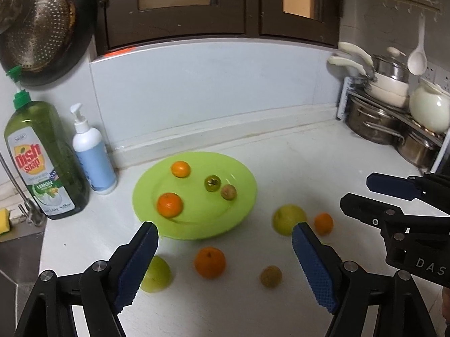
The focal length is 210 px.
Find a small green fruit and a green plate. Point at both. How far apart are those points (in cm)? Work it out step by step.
Small green fruit: pixel (212, 183), depth: about 35.5 cm
Green plate: pixel (241, 177), depth: about 38.4 cm
Offset in the image plane: about 5.2 cm
Depth offset = 38.4 - 35.5 = 2.9 cm
Straight-line distance = sqrt(offset in the image plane^2 + depth offset^2) = sqrt(5.2^2 + 2.9^2) = 6.0 cm
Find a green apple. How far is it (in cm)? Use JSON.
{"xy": [159, 274], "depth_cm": 21.0}
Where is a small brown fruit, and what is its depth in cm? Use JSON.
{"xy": [228, 191], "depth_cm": 33.9}
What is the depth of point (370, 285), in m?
0.056
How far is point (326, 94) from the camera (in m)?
0.595
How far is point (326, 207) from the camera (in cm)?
33.8
